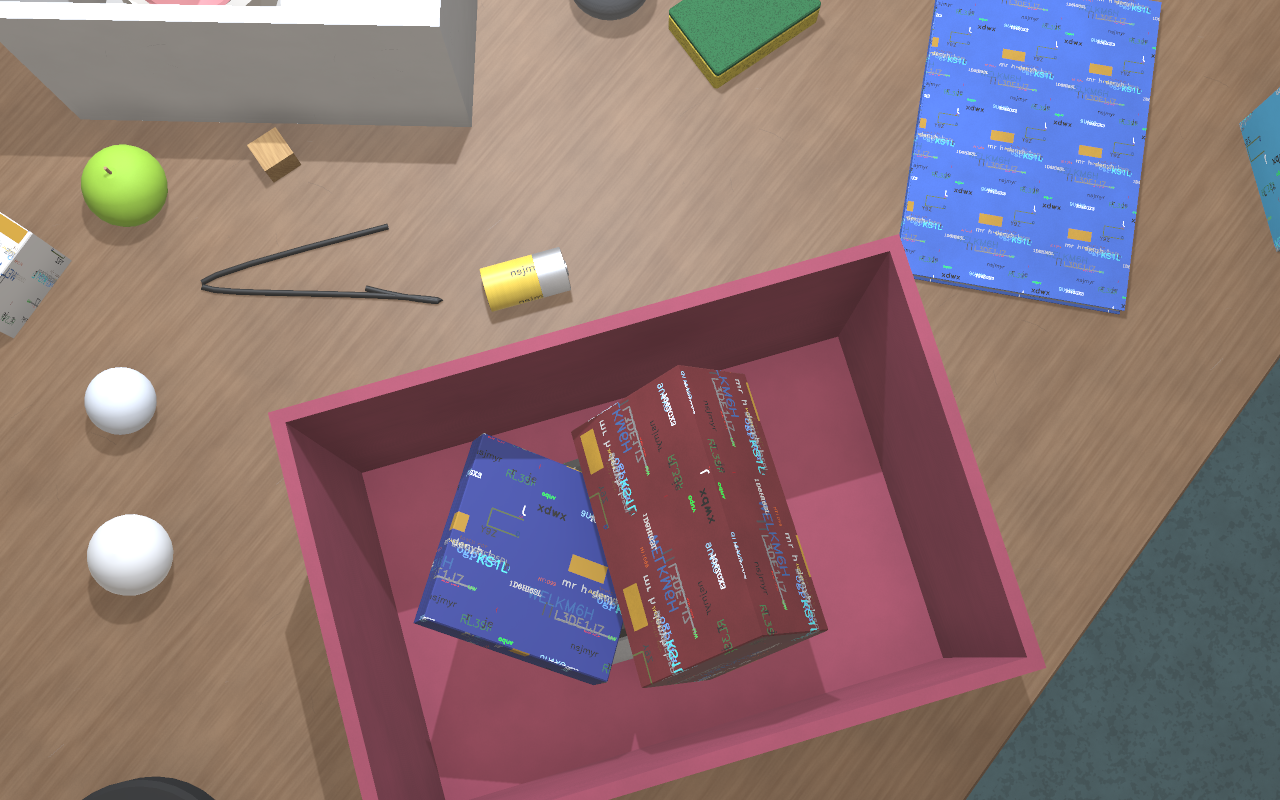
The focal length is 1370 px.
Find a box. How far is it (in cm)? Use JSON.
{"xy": [524, 565], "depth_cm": 85.2}
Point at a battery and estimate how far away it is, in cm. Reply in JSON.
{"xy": [525, 279], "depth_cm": 99.3}
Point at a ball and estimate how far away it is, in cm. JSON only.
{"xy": [120, 400], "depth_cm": 96.3}
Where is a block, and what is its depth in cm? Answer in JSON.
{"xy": [274, 154], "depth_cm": 101.9}
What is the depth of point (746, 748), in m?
0.749
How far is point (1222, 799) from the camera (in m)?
1.856
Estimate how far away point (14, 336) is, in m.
1.018
